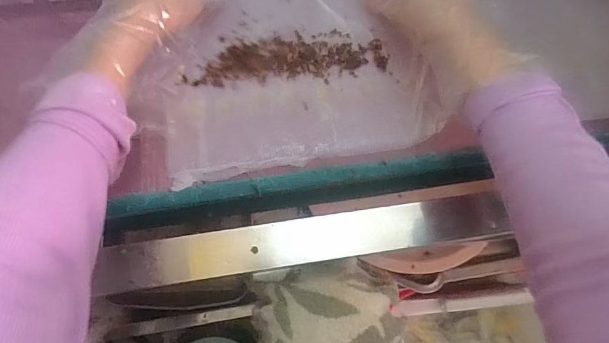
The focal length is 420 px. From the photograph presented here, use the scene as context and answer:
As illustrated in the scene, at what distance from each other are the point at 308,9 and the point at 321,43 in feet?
0.14

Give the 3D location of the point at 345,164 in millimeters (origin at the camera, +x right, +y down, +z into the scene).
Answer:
(35, -7, 373)

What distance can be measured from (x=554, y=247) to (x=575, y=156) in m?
0.06

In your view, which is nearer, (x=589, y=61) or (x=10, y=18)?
(x=589, y=61)

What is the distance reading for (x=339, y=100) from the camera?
0.39 m

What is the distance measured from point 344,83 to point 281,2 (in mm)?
107

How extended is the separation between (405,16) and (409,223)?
29.3 cm

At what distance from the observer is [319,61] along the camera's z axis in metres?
0.40

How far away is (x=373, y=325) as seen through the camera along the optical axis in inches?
15.27

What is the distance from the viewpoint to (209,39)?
38.8 centimetres

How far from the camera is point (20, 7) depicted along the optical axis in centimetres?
49.8

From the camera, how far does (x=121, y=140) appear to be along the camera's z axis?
1.007 feet

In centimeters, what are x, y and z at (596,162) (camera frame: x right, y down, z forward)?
(19.4, -0.6, 29.6)

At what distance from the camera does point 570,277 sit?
280 mm

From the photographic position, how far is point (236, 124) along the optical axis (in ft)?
1.22

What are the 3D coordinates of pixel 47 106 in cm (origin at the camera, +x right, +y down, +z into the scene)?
(-16.2, -4.1, 25.2)

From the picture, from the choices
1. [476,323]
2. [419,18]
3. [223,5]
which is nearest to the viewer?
[419,18]

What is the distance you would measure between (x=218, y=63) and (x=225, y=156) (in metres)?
0.09

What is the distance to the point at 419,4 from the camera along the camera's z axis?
1.157 feet

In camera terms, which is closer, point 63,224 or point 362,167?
point 63,224

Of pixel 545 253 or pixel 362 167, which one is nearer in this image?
pixel 545 253

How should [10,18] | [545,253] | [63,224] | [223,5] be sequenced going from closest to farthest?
[63,224] → [545,253] → [223,5] → [10,18]

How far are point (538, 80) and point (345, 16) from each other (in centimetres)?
19.0
